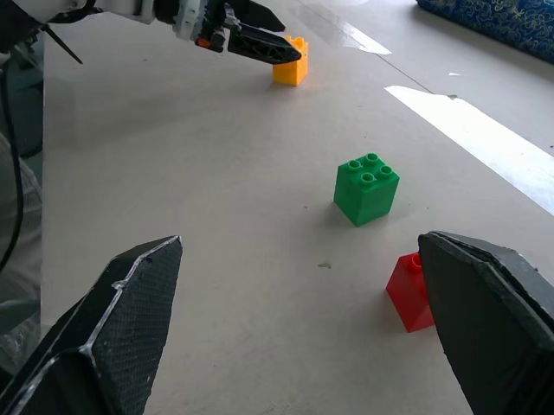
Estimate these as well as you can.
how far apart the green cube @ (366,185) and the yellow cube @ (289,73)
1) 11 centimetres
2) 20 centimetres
2)
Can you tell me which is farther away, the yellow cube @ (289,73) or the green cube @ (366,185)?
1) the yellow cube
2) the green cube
1)
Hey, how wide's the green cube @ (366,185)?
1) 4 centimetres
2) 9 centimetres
1)
